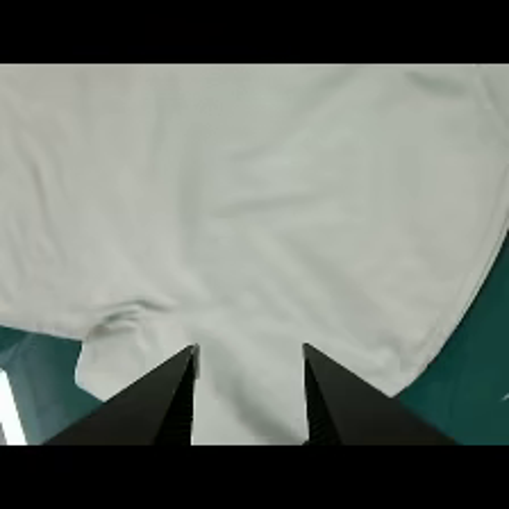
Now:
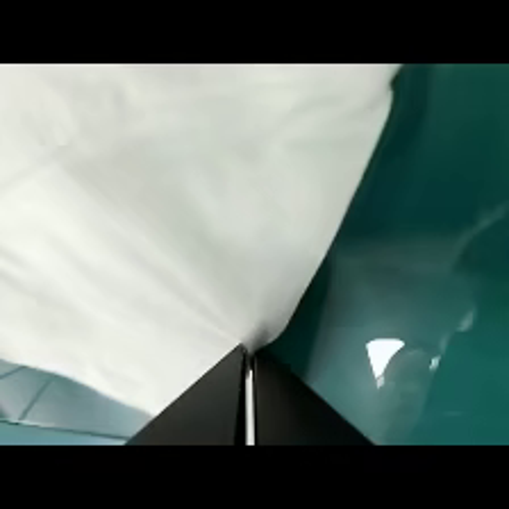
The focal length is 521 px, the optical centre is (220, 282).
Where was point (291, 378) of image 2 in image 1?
on the gripper
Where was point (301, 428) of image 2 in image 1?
on the gripper
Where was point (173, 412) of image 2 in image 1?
on the gripper
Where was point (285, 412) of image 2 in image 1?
on the gripper
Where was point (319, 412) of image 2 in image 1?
on the gripper
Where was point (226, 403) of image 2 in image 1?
on the gripper
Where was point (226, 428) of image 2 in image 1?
on the gripper
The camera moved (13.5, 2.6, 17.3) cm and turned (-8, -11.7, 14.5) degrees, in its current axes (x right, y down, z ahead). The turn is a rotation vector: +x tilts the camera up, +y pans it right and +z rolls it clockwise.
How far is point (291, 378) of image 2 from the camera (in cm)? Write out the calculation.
Match in image 1: it moves with the camera, so can't triangulate
Estimated depth ≈ 13.7 cm
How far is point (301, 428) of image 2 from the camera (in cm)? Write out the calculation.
Match in image 1: it moves with the camera, so can't triangulate
Estimated depth ≈ 10.8 cm
